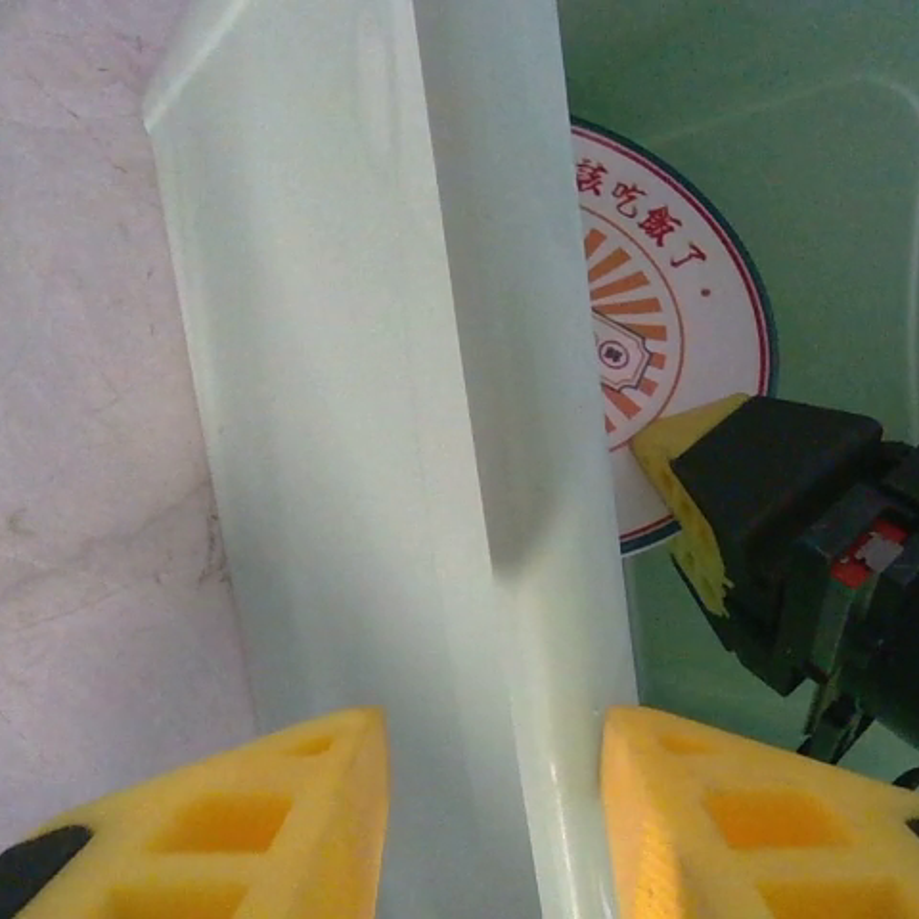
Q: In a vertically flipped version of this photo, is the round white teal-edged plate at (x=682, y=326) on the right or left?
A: Right.
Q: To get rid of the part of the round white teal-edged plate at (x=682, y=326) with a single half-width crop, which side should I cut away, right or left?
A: Right.
